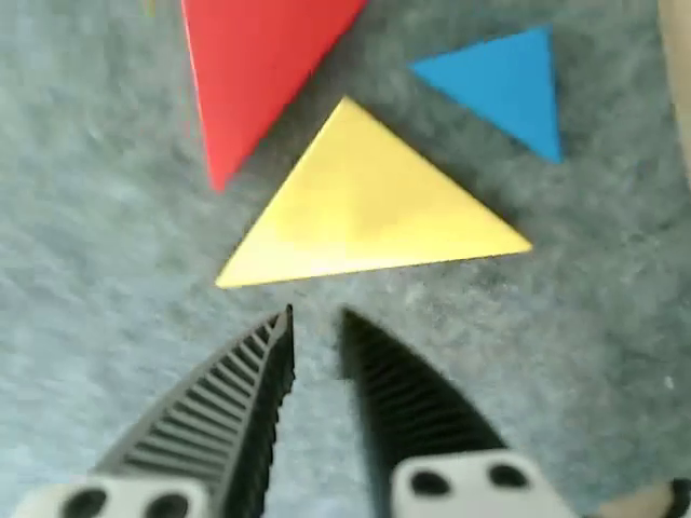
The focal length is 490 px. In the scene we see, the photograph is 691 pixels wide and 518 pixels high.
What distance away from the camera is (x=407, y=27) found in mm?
121

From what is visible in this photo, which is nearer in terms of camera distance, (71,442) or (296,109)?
(296,109)

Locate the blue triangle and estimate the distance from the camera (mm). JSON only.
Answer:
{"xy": [502, 82], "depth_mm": 118}

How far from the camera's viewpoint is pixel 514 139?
0.13 metres

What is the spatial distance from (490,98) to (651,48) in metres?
0.04

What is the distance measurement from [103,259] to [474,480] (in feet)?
0.41

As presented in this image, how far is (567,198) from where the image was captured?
0.451 ft

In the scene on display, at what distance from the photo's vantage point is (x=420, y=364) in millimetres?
107

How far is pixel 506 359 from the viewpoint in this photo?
6.27 inches

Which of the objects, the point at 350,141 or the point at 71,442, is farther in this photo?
the point at 71,442

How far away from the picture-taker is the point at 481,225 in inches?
5.39

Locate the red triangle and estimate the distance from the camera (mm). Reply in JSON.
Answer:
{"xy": [253, 59], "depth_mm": 117}

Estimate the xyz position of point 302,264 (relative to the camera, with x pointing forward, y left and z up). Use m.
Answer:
(0.144, 0.009, -0.003)

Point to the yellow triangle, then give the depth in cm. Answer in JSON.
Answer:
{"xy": [367, 210], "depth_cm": 13.7}

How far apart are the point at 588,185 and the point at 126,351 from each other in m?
0.15

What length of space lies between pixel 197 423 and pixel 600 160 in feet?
0.39

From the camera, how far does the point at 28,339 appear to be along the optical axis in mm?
163

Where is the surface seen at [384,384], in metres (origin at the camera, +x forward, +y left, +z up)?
(0.101, -0.010, -0.027)

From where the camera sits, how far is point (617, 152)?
132mm
